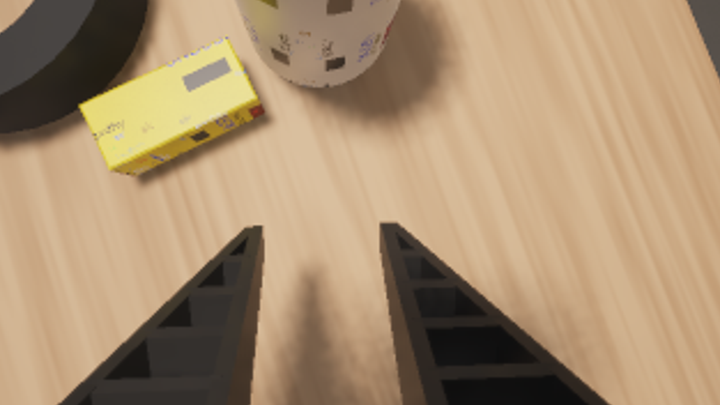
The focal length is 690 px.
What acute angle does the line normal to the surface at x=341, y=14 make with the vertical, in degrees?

90

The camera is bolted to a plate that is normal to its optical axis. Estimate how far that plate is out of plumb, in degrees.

87

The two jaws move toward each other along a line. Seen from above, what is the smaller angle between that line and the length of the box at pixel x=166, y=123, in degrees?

25

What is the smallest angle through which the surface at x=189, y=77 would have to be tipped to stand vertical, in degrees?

90

